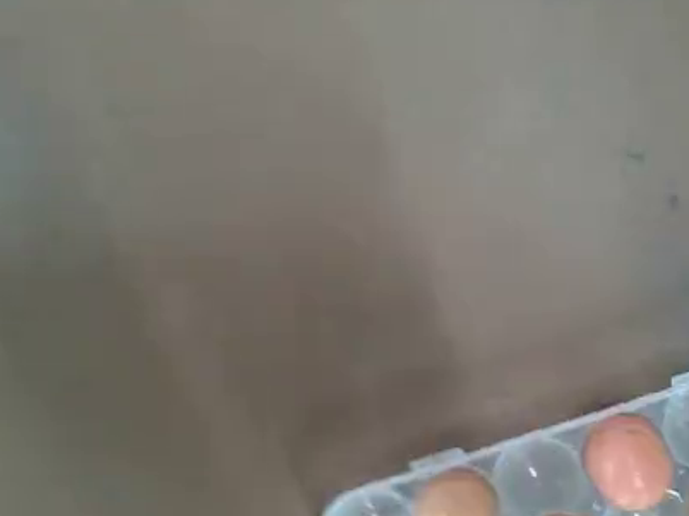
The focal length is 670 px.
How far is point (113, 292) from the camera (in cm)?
37.5
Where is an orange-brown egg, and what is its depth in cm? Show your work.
Pixel: (456, 510)
Edge pixels: (413, 514), (497, 514)
Size in pixels = 497 - 413 = 84 px
Actual size: about 4.4 cm
Distance from the camera = focal length * actual size / size in pixels = 670 * 4.4 / 84 = 35.1 cm
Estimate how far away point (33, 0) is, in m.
0.339
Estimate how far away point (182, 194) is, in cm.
36.0
